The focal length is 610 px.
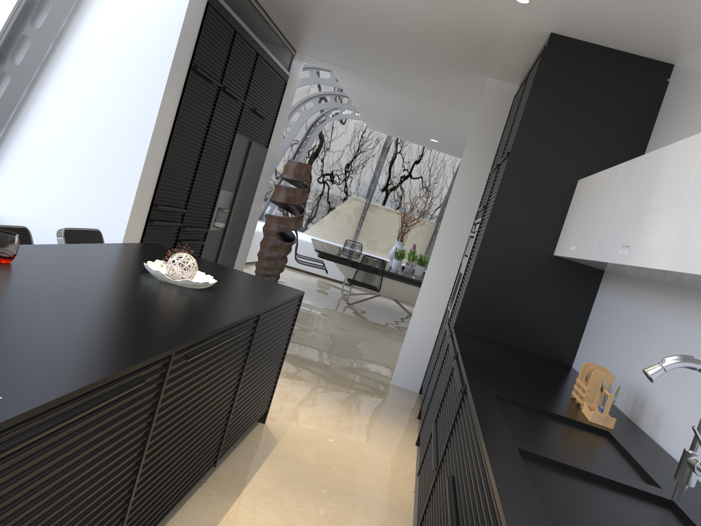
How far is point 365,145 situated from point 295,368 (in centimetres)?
747

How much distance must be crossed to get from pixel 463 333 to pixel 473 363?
96 cm

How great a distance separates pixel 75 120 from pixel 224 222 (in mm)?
1998

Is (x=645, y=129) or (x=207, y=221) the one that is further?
(x=207, y=221)

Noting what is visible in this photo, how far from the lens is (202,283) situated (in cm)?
273

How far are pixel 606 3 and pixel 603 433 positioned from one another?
2327mm

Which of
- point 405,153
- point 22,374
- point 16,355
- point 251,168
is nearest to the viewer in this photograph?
point 22,374

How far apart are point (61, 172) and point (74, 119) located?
39cm

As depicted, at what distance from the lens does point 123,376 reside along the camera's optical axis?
60.2 inches

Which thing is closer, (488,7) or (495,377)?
(495,377)

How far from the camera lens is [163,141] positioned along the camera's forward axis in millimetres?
4429

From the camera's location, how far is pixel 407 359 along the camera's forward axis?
5581 millimetres

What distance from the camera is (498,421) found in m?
2.08

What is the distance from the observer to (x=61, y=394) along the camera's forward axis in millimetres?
1254

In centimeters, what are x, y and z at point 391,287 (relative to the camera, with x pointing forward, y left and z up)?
(929, -63, -38)

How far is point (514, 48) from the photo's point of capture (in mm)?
4465

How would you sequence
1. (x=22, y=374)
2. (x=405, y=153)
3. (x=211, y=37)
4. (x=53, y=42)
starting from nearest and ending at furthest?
(x=22, y=374)
(x=53, y=42)
(x=211, y=37)
(x=405, y=153)

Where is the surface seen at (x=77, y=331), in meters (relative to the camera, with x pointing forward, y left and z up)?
(1.68, 0.76, -0.19)

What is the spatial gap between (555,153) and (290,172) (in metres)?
4.15

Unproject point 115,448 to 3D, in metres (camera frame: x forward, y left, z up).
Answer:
(1.61, 0.62, -0.49)

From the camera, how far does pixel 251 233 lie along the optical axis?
7.09 metres

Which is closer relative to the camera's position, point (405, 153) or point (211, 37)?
point (211, 37)

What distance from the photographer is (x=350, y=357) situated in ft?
20.2
